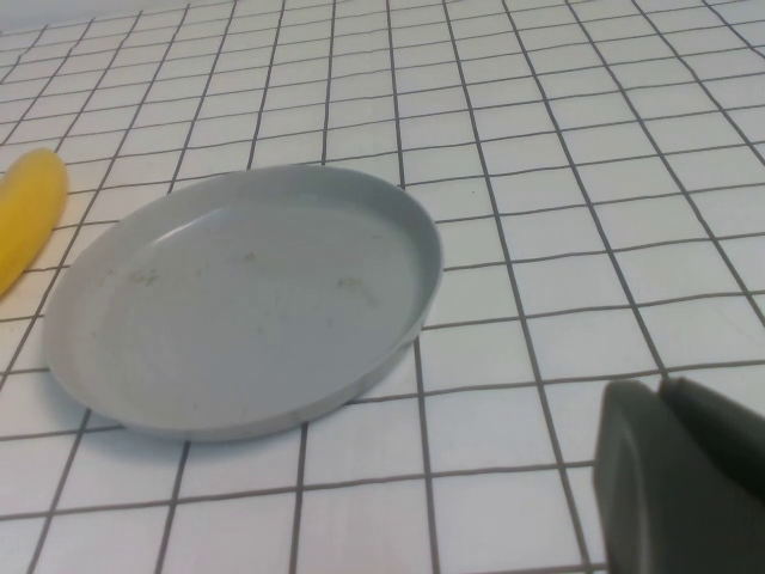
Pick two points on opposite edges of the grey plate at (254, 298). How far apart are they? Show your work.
Physical size ≈ 18.7 cm
Edge pixels: (52, 369), (439, 240)
Size in pixels = √((439 − 52)² + (369 − 240)²) = 408 px
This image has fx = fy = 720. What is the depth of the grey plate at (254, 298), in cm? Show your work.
Depth = focal length × physical size ÷ size in pixels = 720 × 18.7 ÷ 408 = 33.0 cm
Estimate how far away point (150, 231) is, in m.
0.403
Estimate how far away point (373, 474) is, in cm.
27.5
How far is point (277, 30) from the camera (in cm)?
62.2
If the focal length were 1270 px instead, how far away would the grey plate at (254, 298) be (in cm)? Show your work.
Depth = focal length × physical size ÷ size in pixels = 1270 × 18.7 ÷ 408 = 58.2 cm
